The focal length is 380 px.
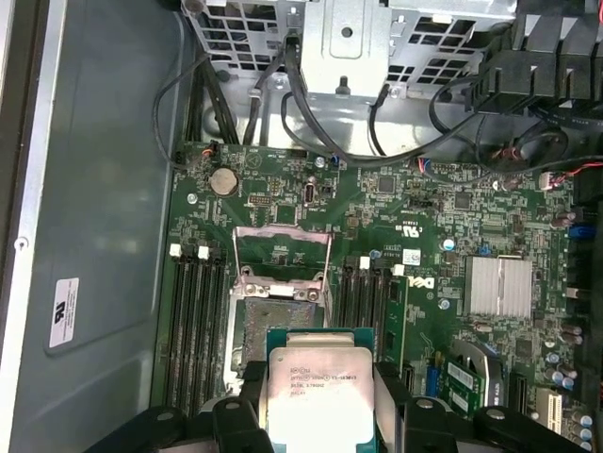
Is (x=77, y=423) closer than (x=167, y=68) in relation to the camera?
Yes

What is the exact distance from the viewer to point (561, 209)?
11.03 inches

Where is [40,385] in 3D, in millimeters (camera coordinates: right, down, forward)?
(-111, 66, 158)

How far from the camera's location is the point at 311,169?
0.285 m

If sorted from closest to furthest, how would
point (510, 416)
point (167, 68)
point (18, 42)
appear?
1. point (510, 416)
2. point (18, 42)
3. point (167, 68)

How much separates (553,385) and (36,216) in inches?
13.18

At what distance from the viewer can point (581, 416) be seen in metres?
0.267

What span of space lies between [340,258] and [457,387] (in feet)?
0.372

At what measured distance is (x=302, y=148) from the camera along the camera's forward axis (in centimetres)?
29.6

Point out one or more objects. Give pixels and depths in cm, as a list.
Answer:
- cpu cover (280,253): 28.1 cm

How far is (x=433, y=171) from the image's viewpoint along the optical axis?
284 millimetres

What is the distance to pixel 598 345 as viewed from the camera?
0.833 feet

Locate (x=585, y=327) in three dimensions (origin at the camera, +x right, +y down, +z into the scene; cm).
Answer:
(20.6, 7.0, 26.6)

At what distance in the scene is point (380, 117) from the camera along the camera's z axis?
0.982ft

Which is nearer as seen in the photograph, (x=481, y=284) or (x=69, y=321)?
(x=69, y=321)

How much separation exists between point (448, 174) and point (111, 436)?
0.873ft

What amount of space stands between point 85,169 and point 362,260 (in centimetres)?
17.5

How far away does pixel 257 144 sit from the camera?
30.1 centimetres
